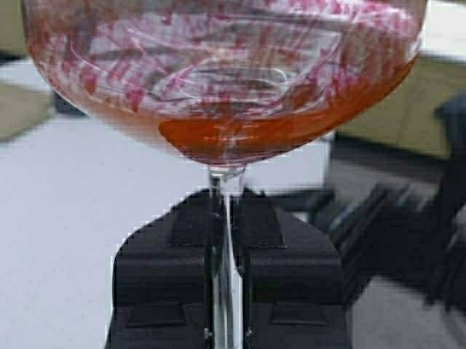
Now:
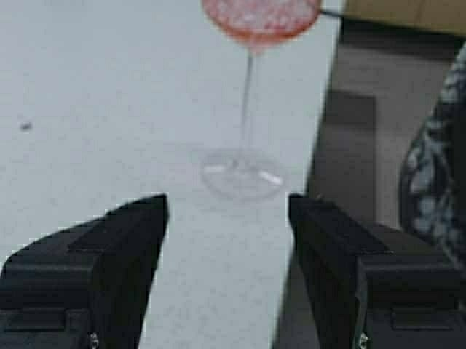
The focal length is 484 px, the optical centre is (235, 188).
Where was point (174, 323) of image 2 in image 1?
out of view
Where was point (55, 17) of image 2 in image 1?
[64, 219]
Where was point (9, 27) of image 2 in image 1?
[23, 234]
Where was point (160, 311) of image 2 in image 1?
out of view
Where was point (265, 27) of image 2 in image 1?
out of view
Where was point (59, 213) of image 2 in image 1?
out of view
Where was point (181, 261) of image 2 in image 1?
out of view
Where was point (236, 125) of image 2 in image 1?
out of view
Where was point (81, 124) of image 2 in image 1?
out of view
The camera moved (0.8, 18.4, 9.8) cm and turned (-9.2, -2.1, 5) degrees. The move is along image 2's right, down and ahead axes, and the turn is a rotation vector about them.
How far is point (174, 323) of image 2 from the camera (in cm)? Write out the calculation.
In image 1: out of view, so can't triangulate
Depth ≈ 28.2 cm
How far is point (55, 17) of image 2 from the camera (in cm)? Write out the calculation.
In image 1: (64, 219)
Lens distortion: small
Corrected for the turn = (64, 219) rotated by (9.2, 2.1, -5) degrees = (84, 155)
Parallax in y = 155 − 17 = 138 px
Pixels from centre = 155 − 188 = -33 px
Depth = (focal length × move down − pixels from centre × move ahead) / parallax = (484 × 18.4 − (-33) × 9.8) / 138 = (8905.6 − (-323.4)) / 138 = 9229 / 138 = 66.9 cm
